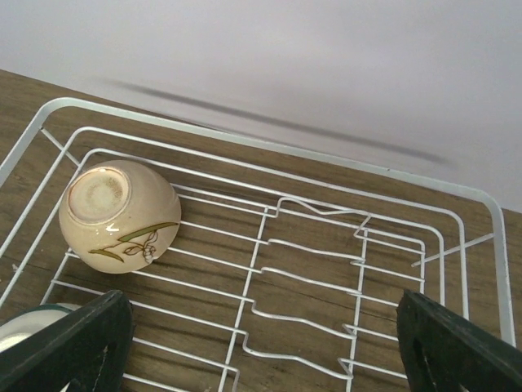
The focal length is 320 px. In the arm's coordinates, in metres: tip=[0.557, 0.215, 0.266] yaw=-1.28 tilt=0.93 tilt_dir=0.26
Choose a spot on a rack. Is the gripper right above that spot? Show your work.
Rack: at (267, 204)
Spot straight below the gripper: (251, 349)
Gap right in the image ≈ 0.015 m
Gap up in the image ≈ 0.154 m
Image right, in the arm's axes = (cos(yaw), sin(yaw)) = (cos(-1.28), sin(-1.28)) = (0.287, -0.958)
Image up, in the arm's axes = (-sin(yaw), cos(yaw)) = (0.958, 0.287)
Move = gap right × image right + gap up × image up = 0.015 × (0.287, -0.958) + 0.154 × (0.958, 0.287) = (0.152, 0.030) m
New position = tip + move = (0.557, 0.215) + (0.152, 0.030) = (0.709, 0.245) m
Length of the move = √(0.152² + 0.030²) = 0.155 m
Lined up (within 0.02 m)? 0.155 ≥ 0.02, so no
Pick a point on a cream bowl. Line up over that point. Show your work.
Cream bowl: at (120, 210)
Spot straight below the gripper: (251, 349)
Gap right in the image ≈ -0.120 m
Gap up in the image ≈ 0.107 m
Image right, in the arm's axes = (cos(yaw), sin(yaw)) = (cos(-1.28), sin(-1.28)) = (0.287, -0.958)
Image up, in the arm's axes = (-sin(yaw), cos(yaw)) = (0.958, 0.287)
Move = gap right × image right + gap up × image up = -0.120 × (0.287, -0.958) + 0.107 × (0.958, 0.287) = (0.068, 0.146) m
New position = tip + move = (0.557, 0.215) + (0.068, 0.146) = (0.625, 0.361) m
Length of the move = √(0.068² + 0.146²) = 0.161 m
Lined up before the move (within 0.02 m)? 0.161 ≥ 0.02, so no
